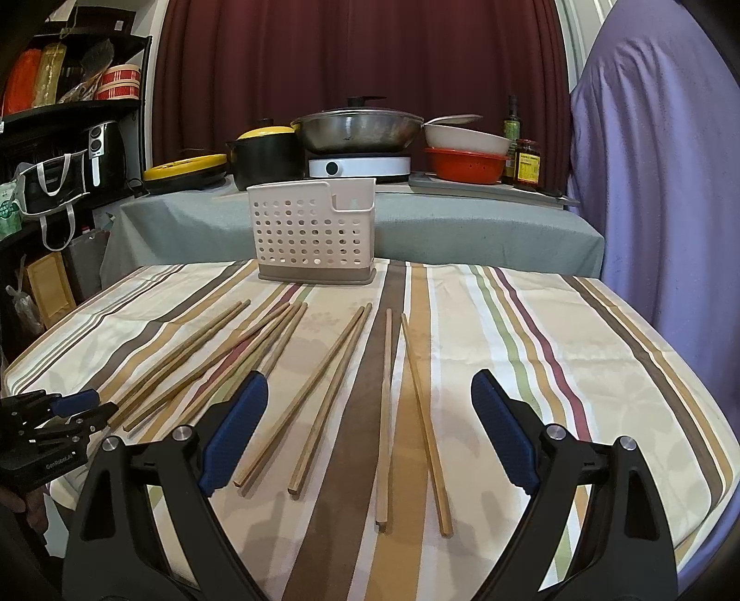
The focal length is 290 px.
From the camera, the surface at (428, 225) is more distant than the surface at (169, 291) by 116 mm.
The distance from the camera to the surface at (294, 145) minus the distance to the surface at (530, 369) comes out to 429 mm.
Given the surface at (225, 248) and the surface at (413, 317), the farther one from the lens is the surface at (225, 248).
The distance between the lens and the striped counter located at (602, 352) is 237 mm.
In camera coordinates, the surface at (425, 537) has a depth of 111 mm.
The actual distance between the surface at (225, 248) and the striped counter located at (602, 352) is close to 712 mm.
